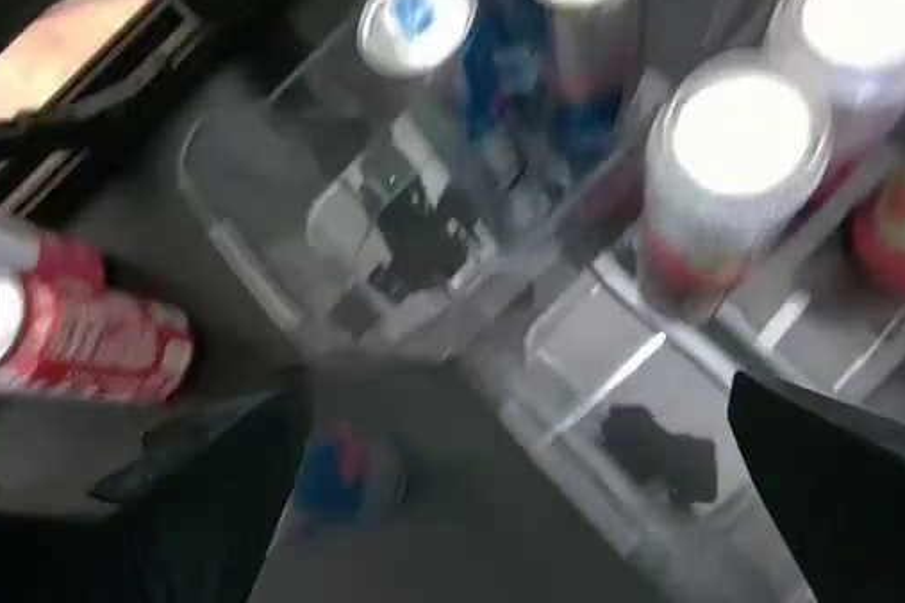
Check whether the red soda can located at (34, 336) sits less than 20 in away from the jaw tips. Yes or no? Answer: Yes.
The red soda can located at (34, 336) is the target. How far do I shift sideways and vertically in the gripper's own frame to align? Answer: Left: 8.8 in; down: 2.6 in.
